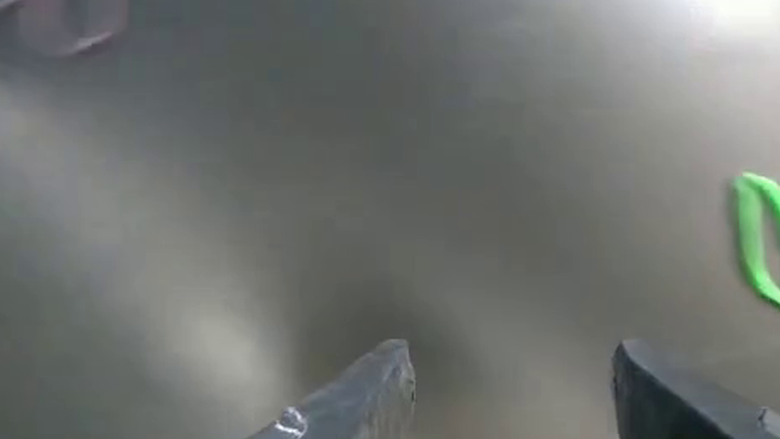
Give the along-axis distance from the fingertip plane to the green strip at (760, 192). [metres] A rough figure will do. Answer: Roughly 0.20 metres ahead of the tips.
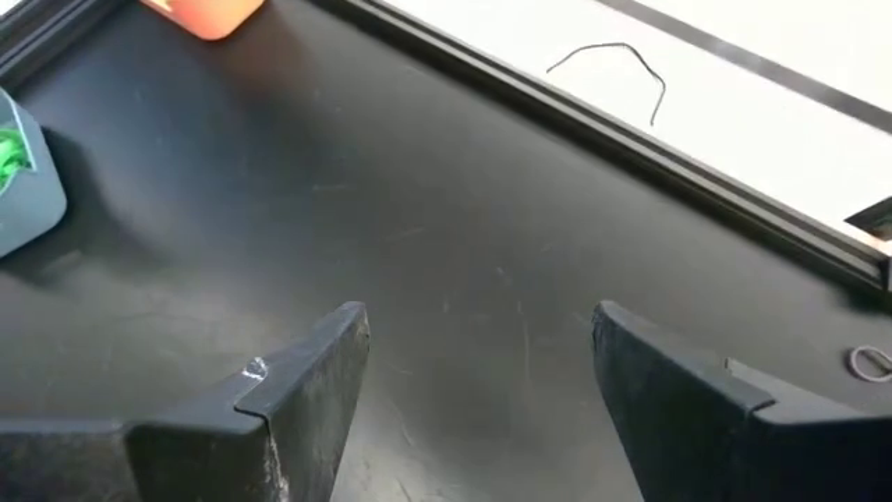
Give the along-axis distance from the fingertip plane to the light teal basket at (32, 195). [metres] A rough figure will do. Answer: Roughly 0.25 metres ahead of the tips.
